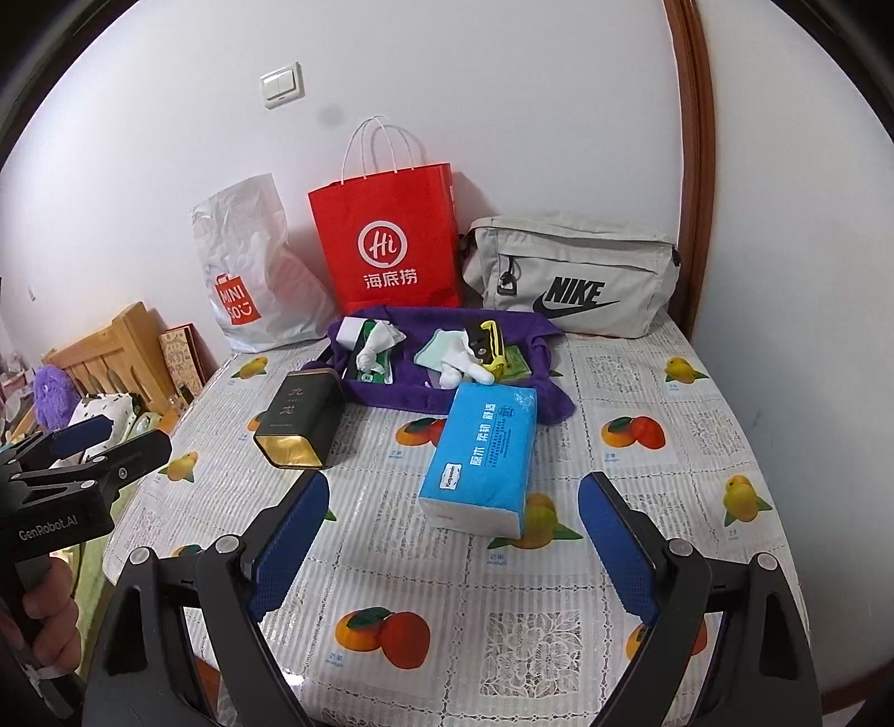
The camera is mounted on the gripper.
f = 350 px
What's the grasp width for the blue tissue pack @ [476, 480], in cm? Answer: 8.7
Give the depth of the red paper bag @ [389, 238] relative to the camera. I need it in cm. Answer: 53.0
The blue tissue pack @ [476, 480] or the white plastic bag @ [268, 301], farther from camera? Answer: white plastic bag
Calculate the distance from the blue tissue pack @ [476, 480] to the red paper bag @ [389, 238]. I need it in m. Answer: 0.422
